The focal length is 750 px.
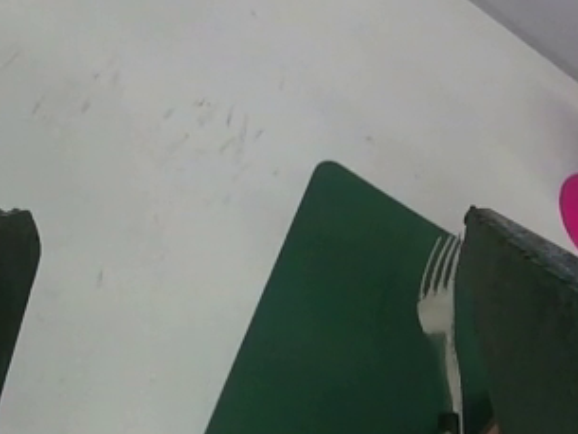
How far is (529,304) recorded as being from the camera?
117 millimetres

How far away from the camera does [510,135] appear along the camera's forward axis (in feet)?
1.817

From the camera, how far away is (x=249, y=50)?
18.14 inches

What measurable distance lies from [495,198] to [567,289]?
0.433 metres

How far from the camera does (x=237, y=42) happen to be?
18.03 inches

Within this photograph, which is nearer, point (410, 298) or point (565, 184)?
point (410, 298)

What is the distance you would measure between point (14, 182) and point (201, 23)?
15.9cm

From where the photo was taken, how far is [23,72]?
14.98 inches

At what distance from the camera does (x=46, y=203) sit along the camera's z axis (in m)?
0.365

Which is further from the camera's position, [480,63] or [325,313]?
[480,63]

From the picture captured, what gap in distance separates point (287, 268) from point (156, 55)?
5.67 inches

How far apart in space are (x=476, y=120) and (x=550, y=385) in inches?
17.81

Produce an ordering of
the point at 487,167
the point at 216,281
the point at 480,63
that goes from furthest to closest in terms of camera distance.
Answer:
1. the point at 480,63
2. the point at 487,167
3. the point at 216,281

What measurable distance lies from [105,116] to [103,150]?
20 millimetres

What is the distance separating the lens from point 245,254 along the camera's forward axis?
411mm

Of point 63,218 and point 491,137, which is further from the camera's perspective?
point 491,137

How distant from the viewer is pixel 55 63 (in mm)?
392

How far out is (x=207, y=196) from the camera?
0.412 meters

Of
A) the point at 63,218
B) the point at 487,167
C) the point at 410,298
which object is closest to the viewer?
the point at 63,218

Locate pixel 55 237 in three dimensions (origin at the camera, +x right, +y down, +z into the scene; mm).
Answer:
(-115, 10, 362)

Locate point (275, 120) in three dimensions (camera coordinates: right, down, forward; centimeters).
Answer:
(-0.8, -6.0, 45.3)

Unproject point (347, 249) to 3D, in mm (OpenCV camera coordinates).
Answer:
(34, 18, 446)
